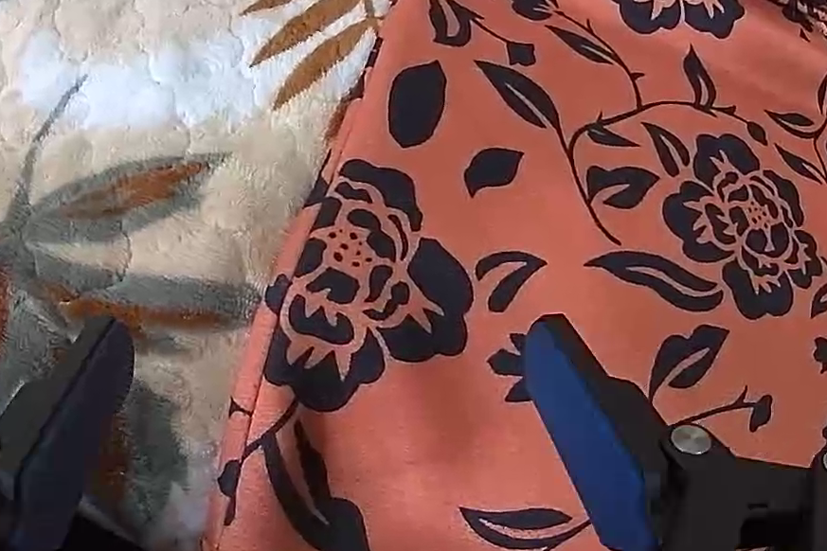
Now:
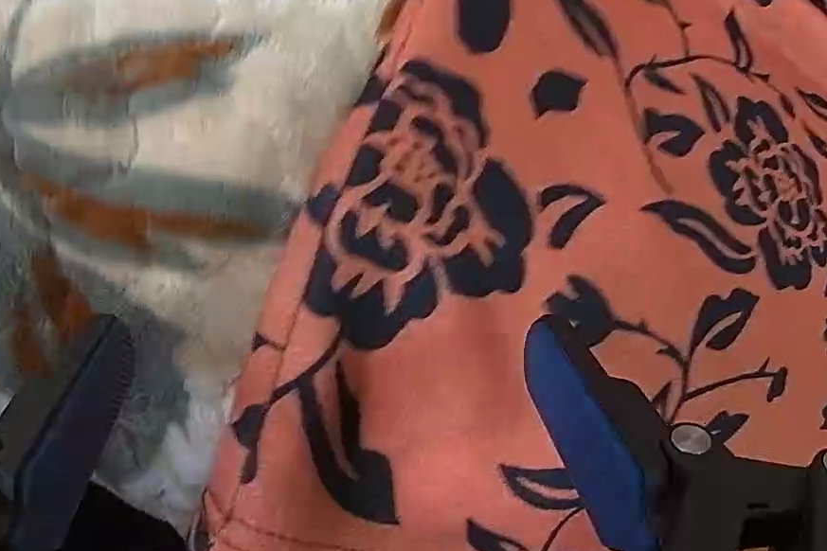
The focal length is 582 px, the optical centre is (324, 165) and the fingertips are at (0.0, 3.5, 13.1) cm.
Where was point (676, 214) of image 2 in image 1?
[627, 263]
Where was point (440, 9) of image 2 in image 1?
[375, 111]
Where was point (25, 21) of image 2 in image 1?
[37, 158]
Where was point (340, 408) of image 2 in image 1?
[301, 461]
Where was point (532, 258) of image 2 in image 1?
[473, 322]
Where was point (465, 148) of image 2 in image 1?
[400, 232]
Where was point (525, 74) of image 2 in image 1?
[459, 157]
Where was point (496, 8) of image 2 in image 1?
[430, 101]
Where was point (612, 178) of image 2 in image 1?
[554, 239]
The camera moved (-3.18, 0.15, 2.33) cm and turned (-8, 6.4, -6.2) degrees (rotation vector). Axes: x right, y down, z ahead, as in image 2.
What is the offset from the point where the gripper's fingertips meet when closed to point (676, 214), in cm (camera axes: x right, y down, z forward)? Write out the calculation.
Same point in image 1: (627, 263)
Lens distortion: too large to triangulate
Depth by eye ≈ 14.6 cm
Right of the camera ≈ 10.2 cm
Down from the camera ≈ 1.4 cm
Offset = (right, down, depth) - fingertips = (10.2, 1.4, 14.6) - (0.0, 3.5, 13.1) = (10.2, -2.1, 1.5) cm
Between the fingers? no
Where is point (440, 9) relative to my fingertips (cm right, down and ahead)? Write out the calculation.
Same point in image 1: (375, 111)
Lens distortion: small
Corrected for the turn = (375, 111) rotated by (8, -6.4, 6.2) degrees = (320, 30)
Shift in x = 320 - 440 = -120 px
Pixels from centre = 320 - 324 = -4 px
Depth = (focal length * move right - pixels from centre * move ahead) / shift = (582 * (-3.18) - (-4) * 2.33) / (-120) = (-1850.76 - (-9.32)) / (-120) = -1841.44 / (-120) = 15.3 cm
Right of the camera ≈ 3.2 cm
Down from the camera ≈ -4.3 cm
Offset = (right, down, depth) - fingertips = (3.2, -4.3, 15.3) - (0.0, 3.5, 13.1) = (3.2, -7.8, 2.2) cm
Between the fingers? no
